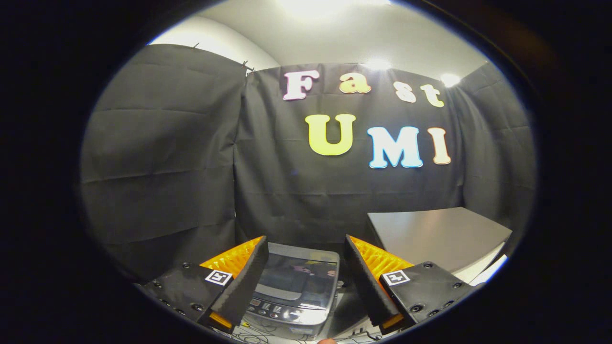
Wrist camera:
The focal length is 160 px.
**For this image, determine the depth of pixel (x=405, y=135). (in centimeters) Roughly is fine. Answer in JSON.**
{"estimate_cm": 85}

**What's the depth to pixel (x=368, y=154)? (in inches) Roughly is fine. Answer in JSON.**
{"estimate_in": 37}

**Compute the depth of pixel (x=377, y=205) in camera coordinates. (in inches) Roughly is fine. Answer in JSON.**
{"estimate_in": 36}

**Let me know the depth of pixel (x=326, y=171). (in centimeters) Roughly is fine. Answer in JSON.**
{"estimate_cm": 98}

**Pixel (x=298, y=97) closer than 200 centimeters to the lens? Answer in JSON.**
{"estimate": true}

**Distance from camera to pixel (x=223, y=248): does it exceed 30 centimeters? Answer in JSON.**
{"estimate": true}

